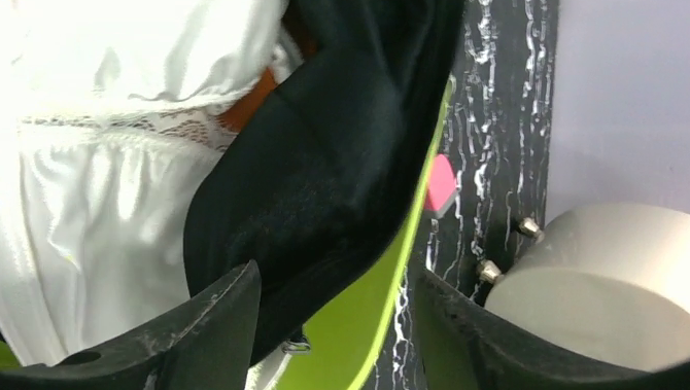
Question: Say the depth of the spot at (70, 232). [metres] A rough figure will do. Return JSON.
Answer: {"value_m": 0.14}

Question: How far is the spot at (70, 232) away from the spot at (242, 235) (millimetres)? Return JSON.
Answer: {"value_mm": 59}

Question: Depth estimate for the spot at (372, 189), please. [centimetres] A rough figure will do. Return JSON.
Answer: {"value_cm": 20}

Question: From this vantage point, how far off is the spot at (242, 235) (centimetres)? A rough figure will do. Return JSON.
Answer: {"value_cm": 17}

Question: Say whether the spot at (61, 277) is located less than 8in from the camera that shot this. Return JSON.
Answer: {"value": true}

